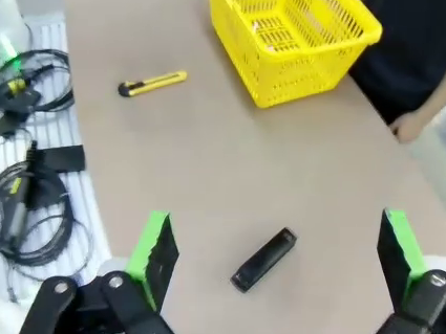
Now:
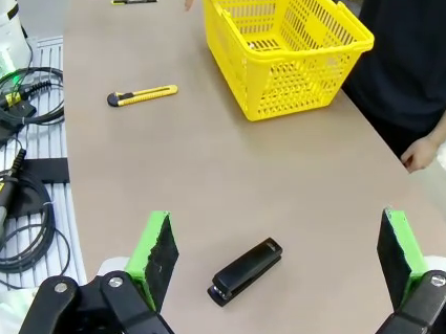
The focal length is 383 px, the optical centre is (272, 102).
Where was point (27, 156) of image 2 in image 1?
[39, 146]
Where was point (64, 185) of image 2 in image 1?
[78, 173]
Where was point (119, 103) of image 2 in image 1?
[130, 93]
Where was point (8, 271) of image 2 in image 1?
[32, 265]
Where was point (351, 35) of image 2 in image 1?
[357, 23]
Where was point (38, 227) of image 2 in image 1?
[57, 218]
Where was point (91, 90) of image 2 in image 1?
[101, 79]
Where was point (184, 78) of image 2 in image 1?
[191, 60]
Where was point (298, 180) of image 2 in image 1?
[307, 167]
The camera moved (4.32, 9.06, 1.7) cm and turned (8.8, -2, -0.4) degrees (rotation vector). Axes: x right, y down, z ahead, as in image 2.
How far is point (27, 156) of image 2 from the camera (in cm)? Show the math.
Match in image 1: (39, 146)
Lens distortion: too large to triangulate
Depth by eye ≈ 74.7 cm
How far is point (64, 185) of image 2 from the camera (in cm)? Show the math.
Match in image 1: (78, 173)
Lens distortion: too large to triangulate
Depth by eye ≈ 71.5 cm
